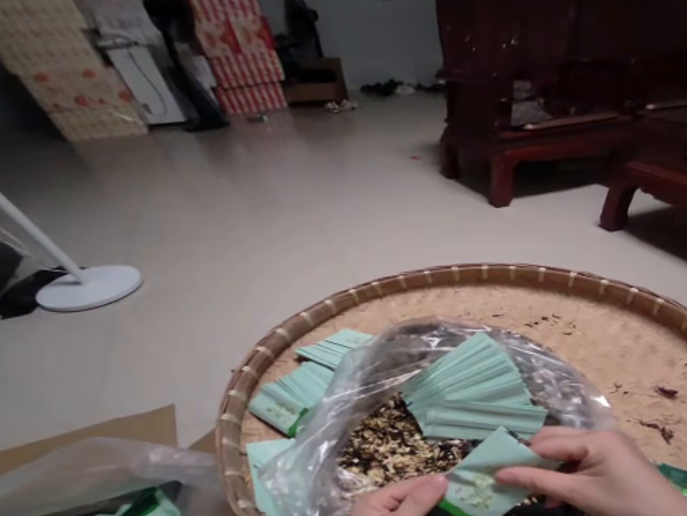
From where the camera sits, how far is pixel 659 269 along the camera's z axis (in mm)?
1422

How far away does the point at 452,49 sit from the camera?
89.16 inches

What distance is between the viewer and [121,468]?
495mm

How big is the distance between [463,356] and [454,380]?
36 mm

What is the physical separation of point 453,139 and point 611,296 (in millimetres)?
1944

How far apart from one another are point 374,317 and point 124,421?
459 millimetres

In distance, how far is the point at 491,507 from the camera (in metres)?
0.231

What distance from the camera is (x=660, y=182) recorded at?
1.469 meters

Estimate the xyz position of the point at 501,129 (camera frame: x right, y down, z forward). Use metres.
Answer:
(0.676, -0.696, 1.907)

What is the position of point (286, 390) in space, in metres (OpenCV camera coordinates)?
(-0.079, 0.237, 0.562)

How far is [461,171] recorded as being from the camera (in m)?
2.454

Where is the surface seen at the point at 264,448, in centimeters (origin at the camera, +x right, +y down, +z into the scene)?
(-10.3, 31.2, 49.9)

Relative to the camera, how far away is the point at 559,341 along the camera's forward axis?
0.591 metres

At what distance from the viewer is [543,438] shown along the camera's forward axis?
23.7 cm

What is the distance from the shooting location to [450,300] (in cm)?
75.8
